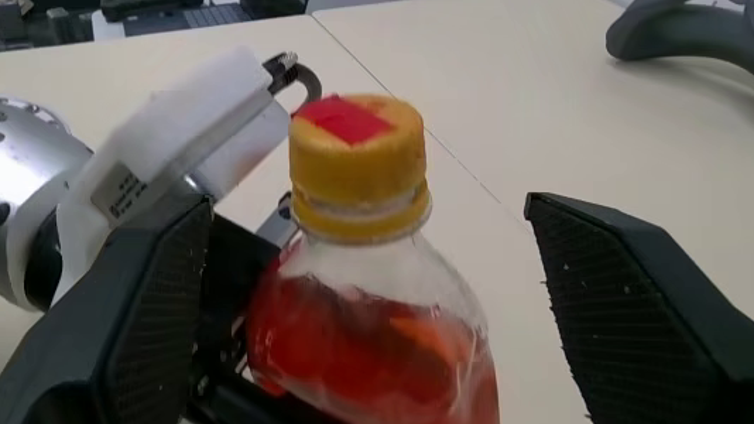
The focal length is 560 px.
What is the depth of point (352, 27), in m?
0.640
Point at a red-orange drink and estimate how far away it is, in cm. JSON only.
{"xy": [379, 386], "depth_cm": 12.0}
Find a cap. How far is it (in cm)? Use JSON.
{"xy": [353, 163], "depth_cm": 10.0}
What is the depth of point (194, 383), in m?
0.144
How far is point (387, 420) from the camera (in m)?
0.124
